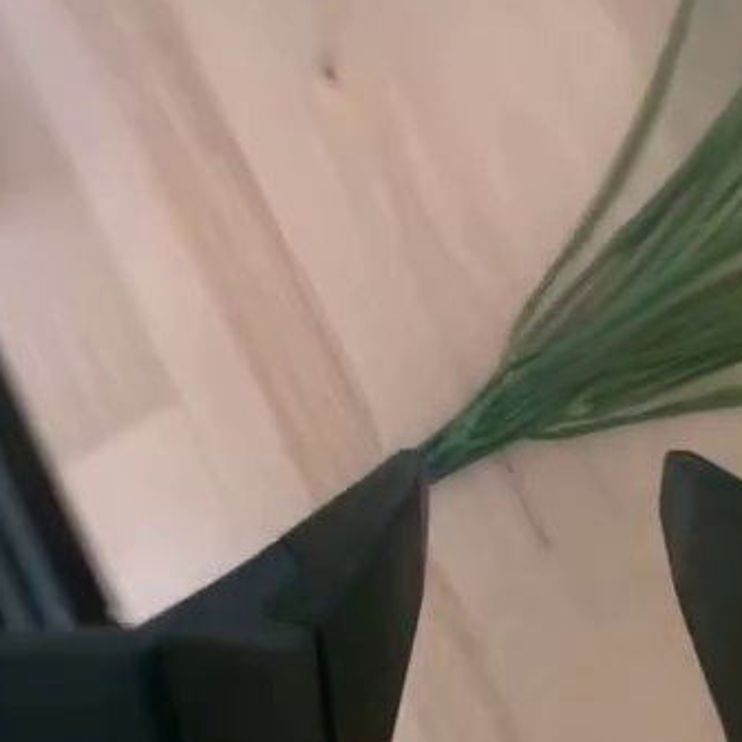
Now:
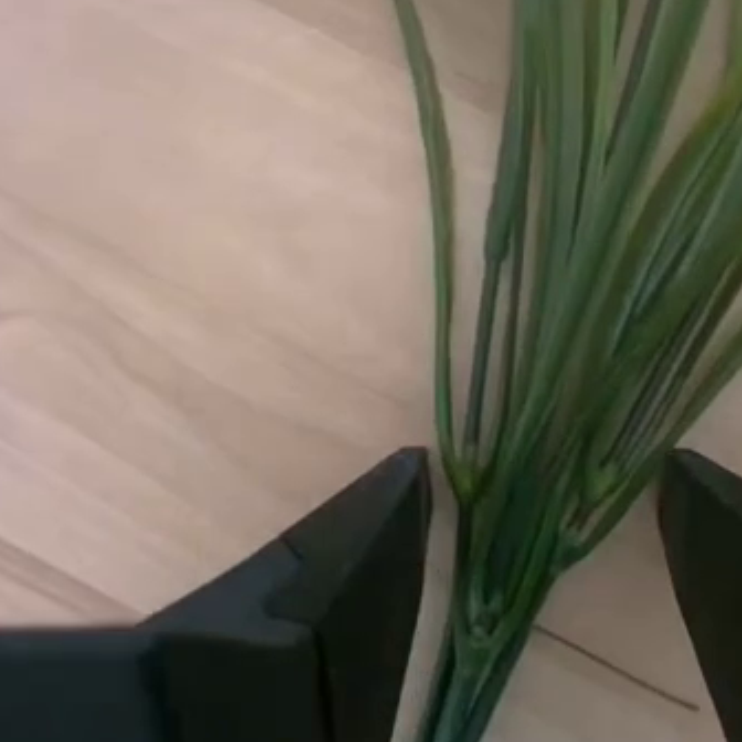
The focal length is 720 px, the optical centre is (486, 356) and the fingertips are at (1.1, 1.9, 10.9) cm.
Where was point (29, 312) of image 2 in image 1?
[354, 94]
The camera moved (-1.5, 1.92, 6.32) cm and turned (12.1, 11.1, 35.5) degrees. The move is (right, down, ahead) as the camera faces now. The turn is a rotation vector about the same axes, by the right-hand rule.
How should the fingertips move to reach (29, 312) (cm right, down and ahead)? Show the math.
Match in image 1: (354, 94)
Lens distortion: small
With the camera's turn undone = (354, 94) rotated by (-12.1, -11.1, -35.5) degrees = (130, 405)
Shift in x = 130 - 29 = 101 px
Pixels from centre = 130 - 486 = -356 px
Depth = (focal length * move right - pixels from centre * move ahead) / shift = (720 * (-1.5) - (-356) * 6.32) / 101 = (-1080 - (-2249.92)) / 101 = 1169.92 / 101 = 11.6 cm
Right of the camera = (x - centre x) * depth / focal length = (29 - 486) * 11.6 / 720 = -7.4 cm
Down from the camera = (y - centre y) * depth / focal length = (312 - 356) * 11.6 / 720 = -0.7 cm
From the fingertips = (right, down, depth) - fingertips = (-7.4, -0.7, 11.6) - (1.1, 1.9, 10.9) = (-8.5, -2.6, 0.7) cm
Would the fingertips close on that exact spot? no
